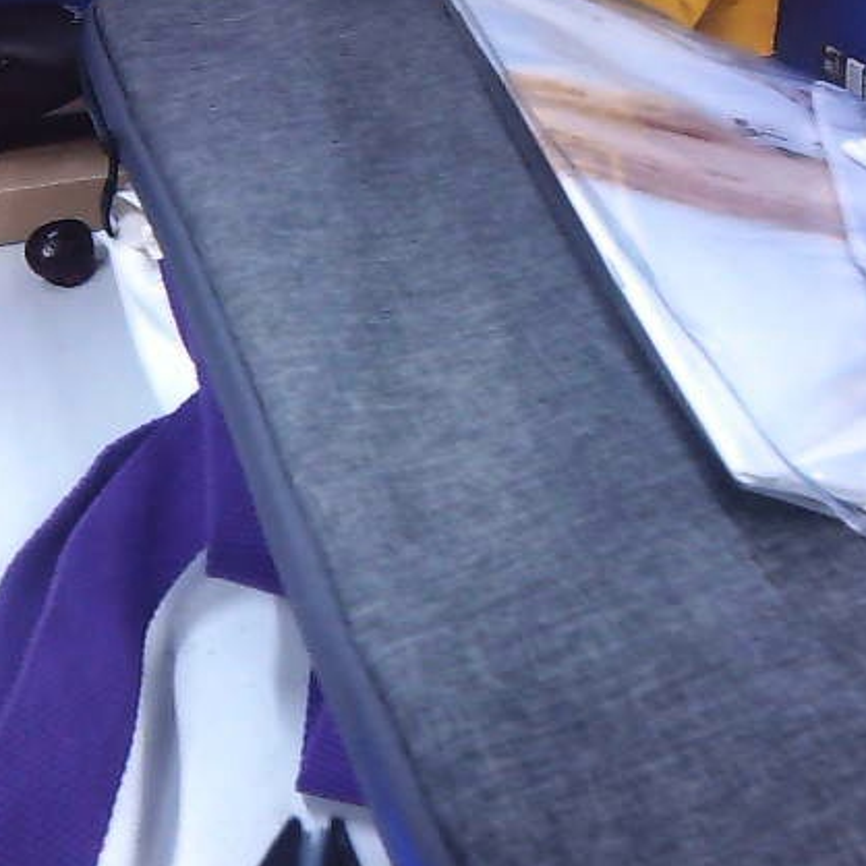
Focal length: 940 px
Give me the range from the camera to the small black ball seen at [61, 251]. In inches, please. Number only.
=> 16.2
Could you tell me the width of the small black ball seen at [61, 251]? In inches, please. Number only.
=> 1.2
